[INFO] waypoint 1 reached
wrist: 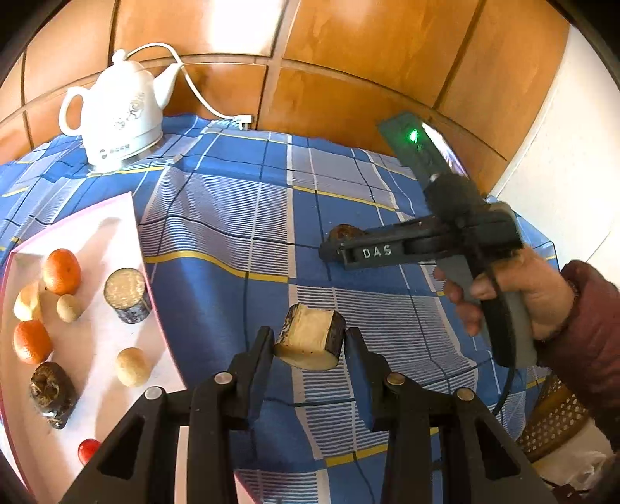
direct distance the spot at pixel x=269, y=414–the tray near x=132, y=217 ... 198 mm
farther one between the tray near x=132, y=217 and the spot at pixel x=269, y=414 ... the tray near x=132, y=217
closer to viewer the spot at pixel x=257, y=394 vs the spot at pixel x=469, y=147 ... the spot at pixel x=257, y=394
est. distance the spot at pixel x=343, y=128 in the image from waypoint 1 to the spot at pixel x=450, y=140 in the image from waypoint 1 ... 301 mm
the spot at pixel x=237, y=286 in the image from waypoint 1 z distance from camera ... 192 mm
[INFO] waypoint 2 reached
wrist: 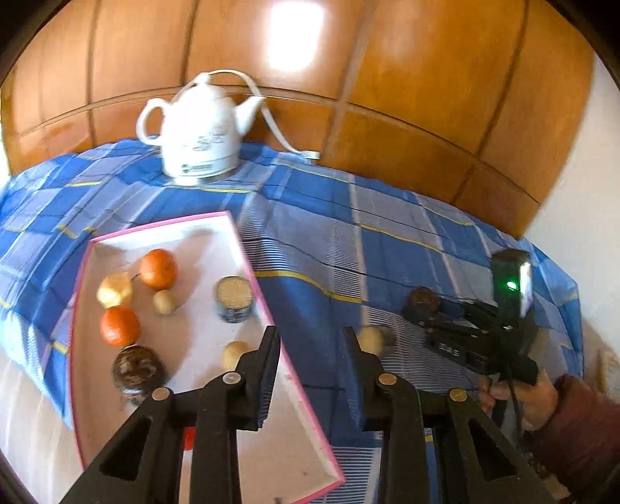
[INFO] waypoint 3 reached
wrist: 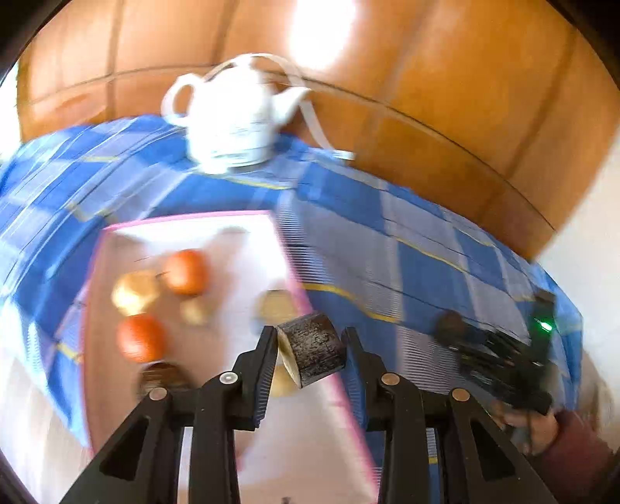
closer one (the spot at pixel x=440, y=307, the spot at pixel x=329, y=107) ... the spot at pixel x=440, y=307
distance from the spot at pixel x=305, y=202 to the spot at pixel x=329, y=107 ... 269 mm
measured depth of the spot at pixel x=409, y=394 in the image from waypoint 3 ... 66 mm
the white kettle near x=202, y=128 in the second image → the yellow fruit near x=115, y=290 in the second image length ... 277 mm
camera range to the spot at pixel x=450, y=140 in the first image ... 481 mm
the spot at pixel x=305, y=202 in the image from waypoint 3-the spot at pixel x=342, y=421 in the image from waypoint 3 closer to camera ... the spot at pixel x=342, y=421 in the image from waypoint 3
